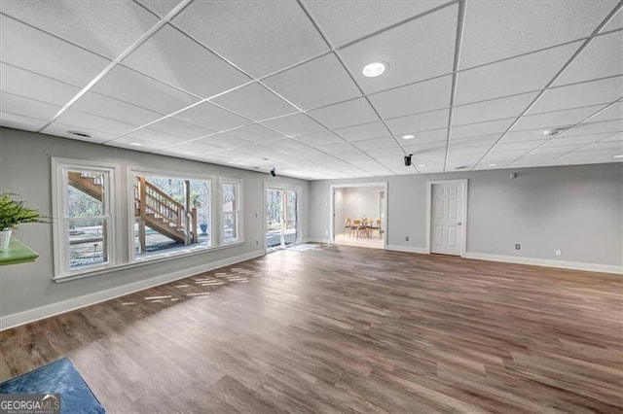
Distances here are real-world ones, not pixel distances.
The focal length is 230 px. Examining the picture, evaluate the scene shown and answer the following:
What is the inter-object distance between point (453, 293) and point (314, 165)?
3.72 metres

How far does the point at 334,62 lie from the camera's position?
4.86 ft

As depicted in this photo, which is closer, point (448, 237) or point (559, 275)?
point (559, 275)

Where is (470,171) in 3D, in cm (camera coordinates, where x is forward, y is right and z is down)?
(636, 441, -99)

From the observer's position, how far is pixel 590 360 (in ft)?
7.32

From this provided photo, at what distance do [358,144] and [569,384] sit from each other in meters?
3.26

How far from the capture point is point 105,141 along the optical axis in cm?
344

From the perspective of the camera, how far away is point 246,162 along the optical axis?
17.0 ft

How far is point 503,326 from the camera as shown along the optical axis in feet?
9.37

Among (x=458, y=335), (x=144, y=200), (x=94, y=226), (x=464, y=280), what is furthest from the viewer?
(x=144, y=200)

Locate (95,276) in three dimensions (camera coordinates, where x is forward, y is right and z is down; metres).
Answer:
(3.55, -3.34, 1.08)

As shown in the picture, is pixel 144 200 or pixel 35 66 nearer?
pixel 35 66

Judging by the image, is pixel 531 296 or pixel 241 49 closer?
pixel 241 49

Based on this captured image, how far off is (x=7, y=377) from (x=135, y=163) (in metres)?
3.04

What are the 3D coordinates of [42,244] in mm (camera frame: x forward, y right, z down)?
(3072, -3608, 502)

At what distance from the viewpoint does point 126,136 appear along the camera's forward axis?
10.4 ft

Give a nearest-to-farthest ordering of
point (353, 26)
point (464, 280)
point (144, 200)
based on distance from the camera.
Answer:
point (353, 26) < point (464, 280) < point (144, 200)

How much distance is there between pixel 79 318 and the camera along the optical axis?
305cm

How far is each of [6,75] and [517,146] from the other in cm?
577

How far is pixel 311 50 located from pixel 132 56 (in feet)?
3.62

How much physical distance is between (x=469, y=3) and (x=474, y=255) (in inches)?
270

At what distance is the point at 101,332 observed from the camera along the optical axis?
2.69m

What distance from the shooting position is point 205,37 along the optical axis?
1.25 meters
